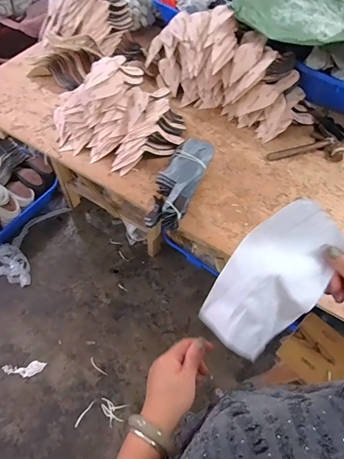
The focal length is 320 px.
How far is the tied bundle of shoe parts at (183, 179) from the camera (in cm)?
95.2
